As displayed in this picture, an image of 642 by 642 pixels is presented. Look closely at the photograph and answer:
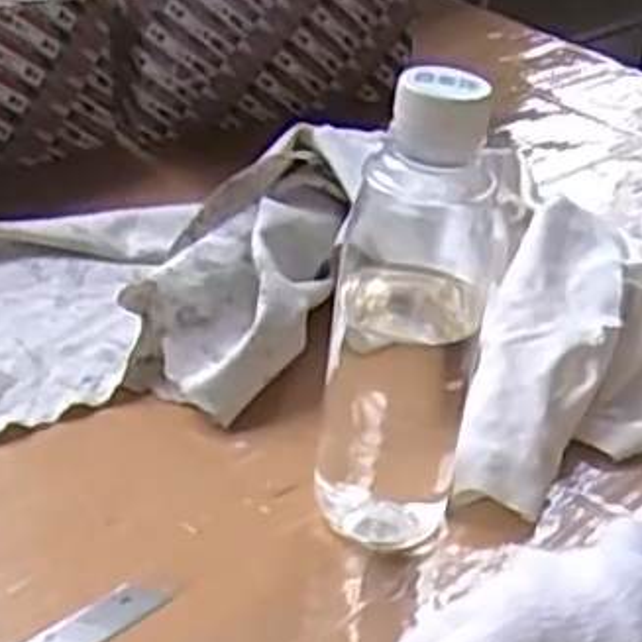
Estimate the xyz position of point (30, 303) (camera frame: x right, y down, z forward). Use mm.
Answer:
(-152, -9, 590)

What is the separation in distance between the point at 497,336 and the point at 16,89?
349 millimetres

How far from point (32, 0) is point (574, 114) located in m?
0.426

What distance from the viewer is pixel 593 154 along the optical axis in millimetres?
830

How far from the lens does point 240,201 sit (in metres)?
0.615

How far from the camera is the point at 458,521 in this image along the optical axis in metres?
0.472

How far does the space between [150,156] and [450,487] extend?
0.380 meters

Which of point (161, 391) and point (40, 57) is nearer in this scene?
point (161, 391)

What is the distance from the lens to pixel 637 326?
0.560 meters

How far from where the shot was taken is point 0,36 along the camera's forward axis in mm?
663

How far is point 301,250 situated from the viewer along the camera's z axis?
1.934 ft

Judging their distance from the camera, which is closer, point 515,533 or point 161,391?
point 515,533

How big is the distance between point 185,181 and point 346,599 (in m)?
0.397

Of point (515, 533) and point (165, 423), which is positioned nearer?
point (515, 533)

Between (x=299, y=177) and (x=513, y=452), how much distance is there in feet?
0.729

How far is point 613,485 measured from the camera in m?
0.505

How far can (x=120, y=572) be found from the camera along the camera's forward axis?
441 mm

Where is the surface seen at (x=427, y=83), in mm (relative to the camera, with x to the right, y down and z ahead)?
(36, -79, 374)

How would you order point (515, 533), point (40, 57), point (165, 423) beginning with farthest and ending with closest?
1. point (40, 57)
2. point (165, 423)
3. point (515, 533)

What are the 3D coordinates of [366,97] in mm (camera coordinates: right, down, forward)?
(35, -172, 864)

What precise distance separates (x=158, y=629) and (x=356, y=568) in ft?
0.279

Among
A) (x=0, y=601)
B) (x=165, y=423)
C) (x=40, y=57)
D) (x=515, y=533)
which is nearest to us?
(x=0, y=601)

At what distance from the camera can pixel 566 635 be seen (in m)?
0.290
